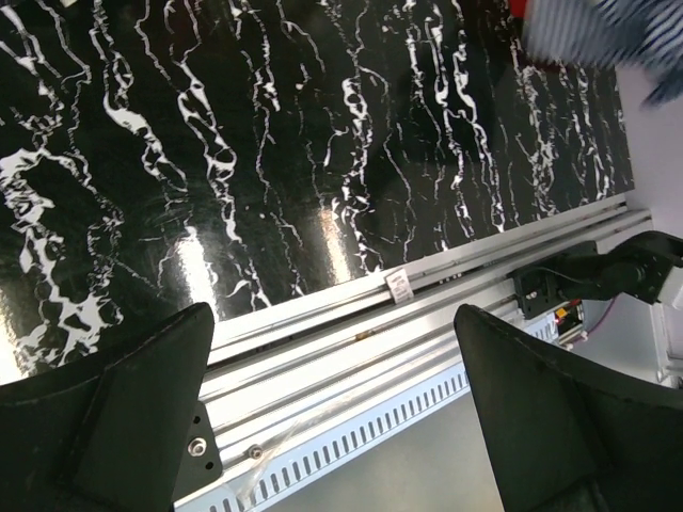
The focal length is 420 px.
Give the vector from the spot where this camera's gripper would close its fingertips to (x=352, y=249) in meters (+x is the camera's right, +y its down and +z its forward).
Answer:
(0.012, -0.030, 0.276)

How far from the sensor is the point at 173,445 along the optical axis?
113mm

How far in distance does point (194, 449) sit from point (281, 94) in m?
0.320

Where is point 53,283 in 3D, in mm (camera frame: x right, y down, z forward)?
(-207, 17, 294)

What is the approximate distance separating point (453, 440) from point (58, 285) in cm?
43.0

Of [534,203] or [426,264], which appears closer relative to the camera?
[426,264]

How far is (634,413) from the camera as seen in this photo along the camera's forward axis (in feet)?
0.202

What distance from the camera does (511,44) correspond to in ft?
1.873

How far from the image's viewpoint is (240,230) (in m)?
0.366

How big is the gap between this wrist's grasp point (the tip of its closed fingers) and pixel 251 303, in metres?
0.234

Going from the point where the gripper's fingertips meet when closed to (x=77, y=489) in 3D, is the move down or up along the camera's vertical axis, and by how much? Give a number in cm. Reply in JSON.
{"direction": "down", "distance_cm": 2.1}

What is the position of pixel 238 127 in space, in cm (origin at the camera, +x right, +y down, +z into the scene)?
(-9.3, -11.8, 36.8)

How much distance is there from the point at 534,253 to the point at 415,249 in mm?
219

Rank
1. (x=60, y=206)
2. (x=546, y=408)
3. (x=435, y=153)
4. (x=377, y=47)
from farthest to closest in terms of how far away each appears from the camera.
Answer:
(x=435, y=153)
(x=377, y=47)
(x=60, y=206)
(x=546, y=408)

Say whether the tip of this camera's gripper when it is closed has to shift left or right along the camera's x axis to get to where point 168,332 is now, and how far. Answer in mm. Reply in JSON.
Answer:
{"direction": "left", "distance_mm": 45}

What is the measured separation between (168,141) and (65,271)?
126 millimetres

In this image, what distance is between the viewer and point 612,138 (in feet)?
2.299

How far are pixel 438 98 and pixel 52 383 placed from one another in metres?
0.500

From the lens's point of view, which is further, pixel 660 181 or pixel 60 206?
pixel 660 181

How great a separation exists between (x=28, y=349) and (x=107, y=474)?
0.880ft

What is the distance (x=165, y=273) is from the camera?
13.11 inches

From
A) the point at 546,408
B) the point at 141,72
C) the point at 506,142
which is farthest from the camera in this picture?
the point at 506,142

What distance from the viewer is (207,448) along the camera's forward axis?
0.338 metres

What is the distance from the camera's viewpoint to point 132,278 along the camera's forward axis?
321 millimetres

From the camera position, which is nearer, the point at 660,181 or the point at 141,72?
the point at 141,72

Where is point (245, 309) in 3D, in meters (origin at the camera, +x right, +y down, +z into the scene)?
(-0.085, 0.044, 0.366)

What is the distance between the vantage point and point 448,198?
498mm
